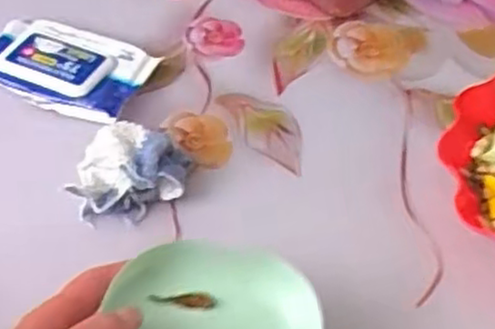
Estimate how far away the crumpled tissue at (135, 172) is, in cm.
55.6
